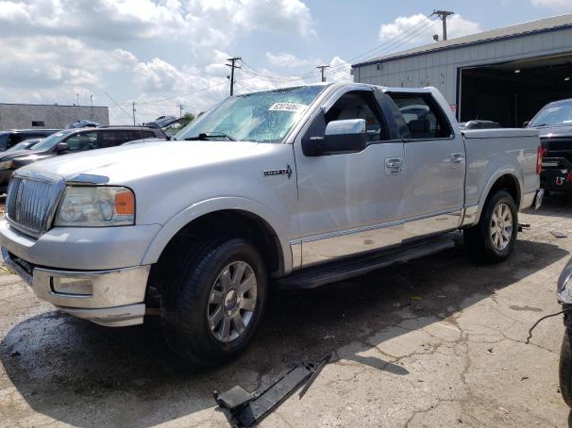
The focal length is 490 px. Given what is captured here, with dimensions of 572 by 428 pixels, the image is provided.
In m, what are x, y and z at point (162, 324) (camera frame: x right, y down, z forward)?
(-0.76, 0.68, 3.00)

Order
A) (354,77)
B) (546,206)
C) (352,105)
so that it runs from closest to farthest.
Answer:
(352,105) < (546,206) < (354,77)

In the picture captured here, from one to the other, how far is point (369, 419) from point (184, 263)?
1.39 m

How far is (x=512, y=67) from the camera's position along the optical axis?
2246cm

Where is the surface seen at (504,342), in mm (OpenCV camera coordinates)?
(1595, 941, 3593)

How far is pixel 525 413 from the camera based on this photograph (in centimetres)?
272

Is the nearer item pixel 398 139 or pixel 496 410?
pixel 496 410

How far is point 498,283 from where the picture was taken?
4.95 m

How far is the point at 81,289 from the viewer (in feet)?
8.86

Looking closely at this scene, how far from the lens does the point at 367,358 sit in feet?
11.0

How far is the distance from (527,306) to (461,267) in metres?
1.28

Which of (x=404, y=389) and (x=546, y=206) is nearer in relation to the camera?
(x=404, y=389)

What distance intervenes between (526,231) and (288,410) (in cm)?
590

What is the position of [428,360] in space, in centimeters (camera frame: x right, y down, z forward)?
(96, 99, 332)

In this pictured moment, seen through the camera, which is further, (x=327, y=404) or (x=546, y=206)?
(x=546, y=206)

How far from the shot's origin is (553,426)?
8.56 feet

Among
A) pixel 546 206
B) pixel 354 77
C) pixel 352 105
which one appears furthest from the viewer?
pixel 354 77

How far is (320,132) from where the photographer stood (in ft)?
12.1

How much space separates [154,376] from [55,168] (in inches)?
58.6

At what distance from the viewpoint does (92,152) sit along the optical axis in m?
3.63

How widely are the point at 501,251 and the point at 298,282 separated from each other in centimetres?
310

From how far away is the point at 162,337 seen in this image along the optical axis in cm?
371

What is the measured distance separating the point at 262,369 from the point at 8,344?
6.39 ft
